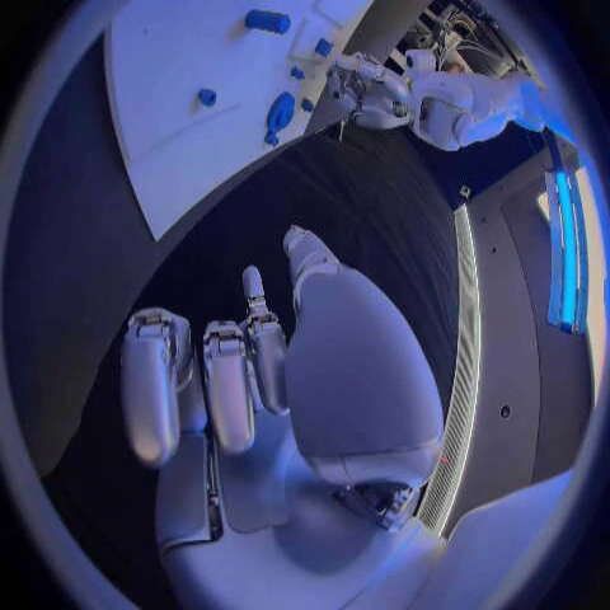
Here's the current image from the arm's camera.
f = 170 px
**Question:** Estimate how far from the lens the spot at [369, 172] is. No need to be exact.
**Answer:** 1003 mm

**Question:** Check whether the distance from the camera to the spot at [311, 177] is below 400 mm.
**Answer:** Nope

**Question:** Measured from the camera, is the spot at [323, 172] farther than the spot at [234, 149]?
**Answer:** Yep

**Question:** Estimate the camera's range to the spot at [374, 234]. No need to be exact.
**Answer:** 877 mm

